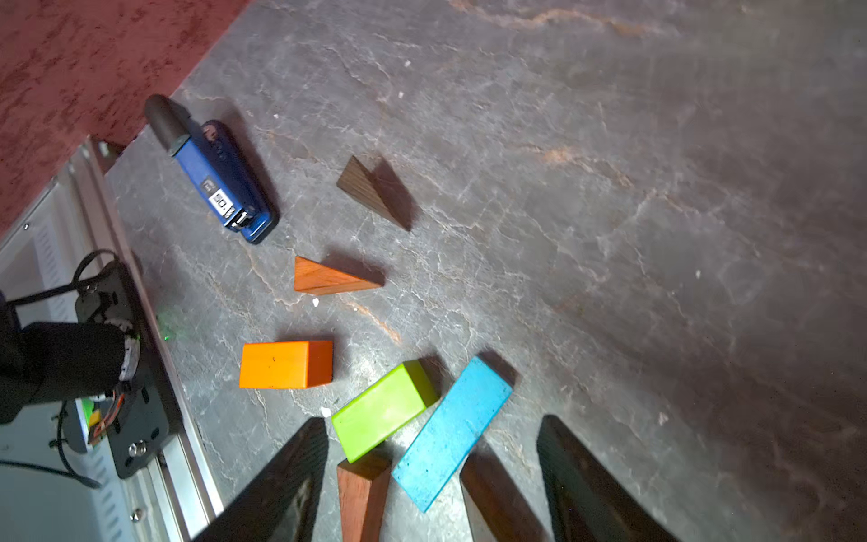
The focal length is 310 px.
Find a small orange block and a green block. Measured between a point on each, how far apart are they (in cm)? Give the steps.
Small orange block: at (278, 366), depth ~ 21.8 cm
Green block: at (402, 394), depth ~ 18.7 cm
Difference across the image ~ 9.2 cm
Depth difference = 21.8 - 18.7 = 3.1 cm
Total distance = sqrt(difference across the image**2 + depth difference**2) = sqrt(9.2**2 + 3.1**2) = 9.7 cm
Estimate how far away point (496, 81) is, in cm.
24.1
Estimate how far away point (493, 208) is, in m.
0.222
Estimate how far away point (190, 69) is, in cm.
43.4
